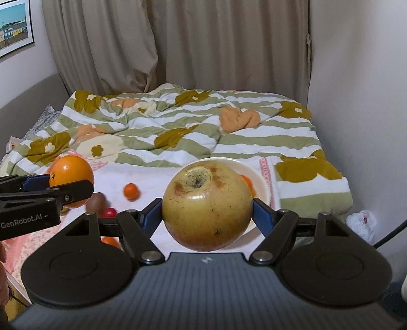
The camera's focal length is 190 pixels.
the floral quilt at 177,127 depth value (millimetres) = 968
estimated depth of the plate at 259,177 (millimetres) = 375
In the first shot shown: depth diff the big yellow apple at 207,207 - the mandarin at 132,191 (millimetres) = -276
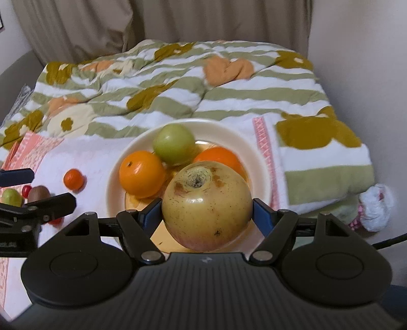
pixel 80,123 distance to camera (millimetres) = 661
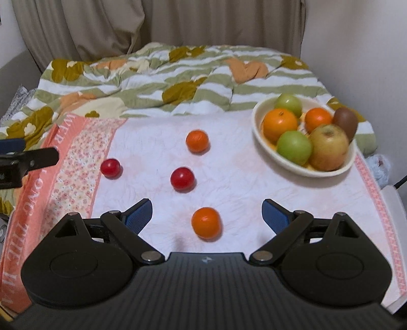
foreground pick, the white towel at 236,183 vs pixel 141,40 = white towel at 236,183
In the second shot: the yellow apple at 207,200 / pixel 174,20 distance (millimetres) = 1348
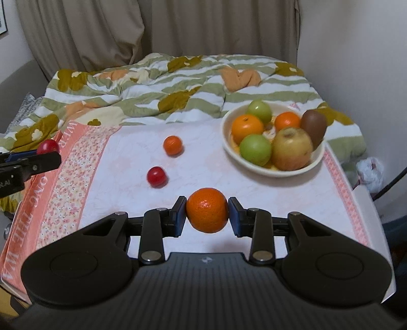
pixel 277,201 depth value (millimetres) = 273
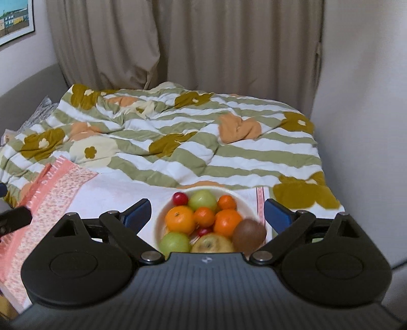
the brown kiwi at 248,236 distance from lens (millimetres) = 277
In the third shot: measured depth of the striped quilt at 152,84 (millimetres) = 782
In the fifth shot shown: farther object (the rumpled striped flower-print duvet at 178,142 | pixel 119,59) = pixel 119,59
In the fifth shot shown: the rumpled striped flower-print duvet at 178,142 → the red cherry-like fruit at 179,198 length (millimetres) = 487
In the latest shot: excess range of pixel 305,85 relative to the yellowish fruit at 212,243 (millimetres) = 884
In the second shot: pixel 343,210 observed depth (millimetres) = 405
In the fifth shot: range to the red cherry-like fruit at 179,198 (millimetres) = 360
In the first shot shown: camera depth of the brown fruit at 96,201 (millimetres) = 347
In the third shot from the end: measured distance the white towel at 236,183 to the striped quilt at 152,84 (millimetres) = 688
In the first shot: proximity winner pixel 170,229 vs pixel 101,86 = pixel 170,229
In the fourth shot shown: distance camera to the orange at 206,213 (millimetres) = 124
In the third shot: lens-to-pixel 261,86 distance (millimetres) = 788
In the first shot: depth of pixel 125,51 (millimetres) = 1178
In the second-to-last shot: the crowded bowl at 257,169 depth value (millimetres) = 275
